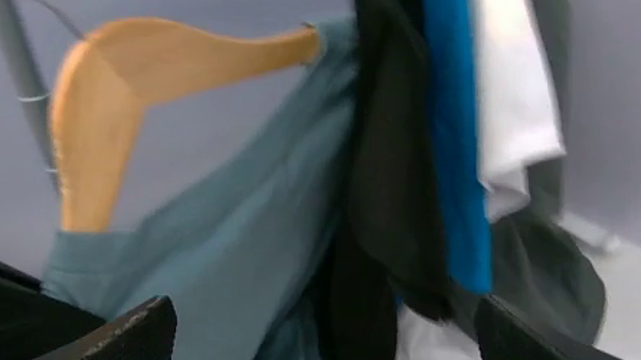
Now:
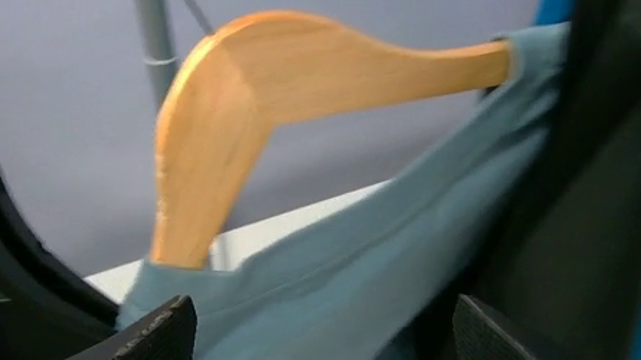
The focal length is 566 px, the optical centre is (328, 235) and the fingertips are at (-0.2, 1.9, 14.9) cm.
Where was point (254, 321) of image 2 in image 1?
[158, 273]
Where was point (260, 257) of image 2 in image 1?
[153, 215]
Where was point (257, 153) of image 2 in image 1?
[135, 130]
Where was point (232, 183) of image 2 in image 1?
[120, 156]
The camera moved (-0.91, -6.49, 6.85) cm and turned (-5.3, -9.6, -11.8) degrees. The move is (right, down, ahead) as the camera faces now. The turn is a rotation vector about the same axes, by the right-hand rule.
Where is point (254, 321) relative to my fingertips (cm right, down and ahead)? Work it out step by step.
Same point in image 1: (158, 273)
Lens distortion: small
Without the rotation = (158, 273) rotated by (5.3, 9.6, 11.8) degrees = (258, 196)
Shift in y = 196 − 321 = -125 px
Pixels from centre = 196 − 235 = -39 px
Depth = (focal length × move down − pixels from centre × move ahead) ÷ shift = (566 × (-6.49) − (-39) × 6.85) ÷ (-125) = (-3673.34 − (-267.15)) ÷ (-125) = -3406.19 ÷ (-125) = 27.2 cm
Right of the camera = (x − centre x) × depth ÷ focal length = (254 − 328) × 27.2 ÷ 566 = -3.6 cm
Down from the camera = (y − centre y) × depth ÷ focal length = (321 − 235) × 27.2 ÷ 566 = 4.1 cm
Offset = (right, down, depth) − fingertips = (-3.6, 4.1, 27.2) − (-0.2, 1.9, 14.9) = (-3.4, 2.2, 12.3) cm
If I closed now, would that point be between the fingertips? no
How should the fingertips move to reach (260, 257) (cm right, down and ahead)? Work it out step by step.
Same point in image 1: (153, 215)
Lens distortion: small
Without the rotation = (153, 215) rotated by (5.3, 9.6, 11.8) degrees = (264, 139)
Shift in y = 139 − 257 = -118 px
Pixels from centre = 139 − 235 = -96 px
Depth = (focal length × move down − pixels from centre × move ahead) ÷ shift = (566 × (-6.49) − (-96) × 6.85) ÷ (-118) = (-3673.34 − (-657.6)) ÷ (-118) = -3015.74 ÷ (-118) = 25.6 cm
Right of the camera = (x − centre x) × depth ÷ focal length = (260 − 328) × 25.6 ÷ 566 = -3.1 cm
Down from the camera = (y − centre y) × depth ÷ focal length = (257 − 235) × 25.6 ÷ 566 = 1.0 cm
Offset = (right, down, depth) − fingertips = (-3.1, 1.0, 25.6) − (-0.2, 1.9, 14.9) = (-2.9, -0.9, 10.7) cm
If I closed now, would that point be between the fingertips? no
